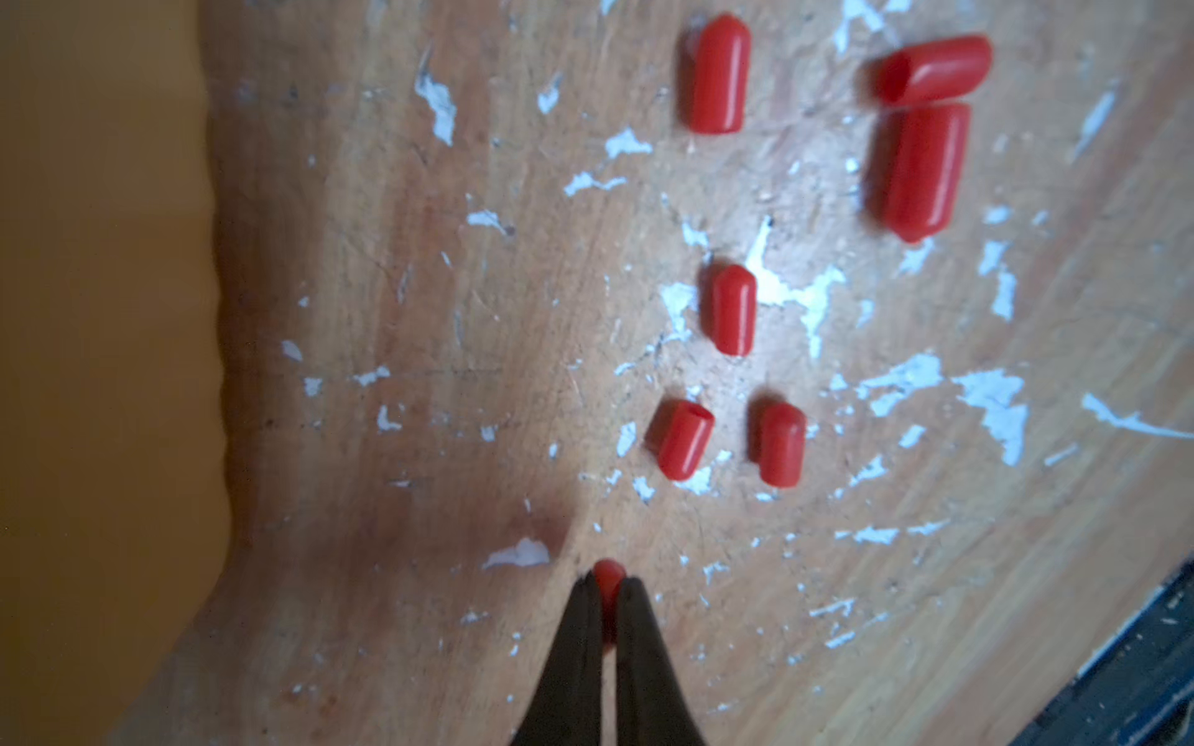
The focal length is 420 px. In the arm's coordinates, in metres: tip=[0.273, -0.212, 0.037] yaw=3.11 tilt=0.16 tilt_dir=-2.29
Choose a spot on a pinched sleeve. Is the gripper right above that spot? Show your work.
Pinched sleeve: pixel (608, 574)
Where the gripper would land: (601, 586)
Error right in the picture ≈ 0.002 m
Error up in the picture ≈ 0.002 m
Picture right, in the arm's axes = (cos(yaw), sin(yaw)) = (cos(3.11), sin(3.11)) = (-1.000, 0.032)
Picture up, in the arm's axes = (-sin(yaw), cos(yaw)) = (-0.032, -1.000)
Move = error right · picture right + error up · picture up = 0.002 · (-1.000, 0.032) + 0.002 · (-0.032, -1.000) = (-0.002, -0.002) m
Target = tip + move = (0.273, -0.212) + (-0.002, -0.002) = (0.271, -0.214) m
Length of the move = √((-0.002)² + (-0.002)²) = 0.003 m
Lined up (within 0.02 m)? 0.003 < 0.02, so yes
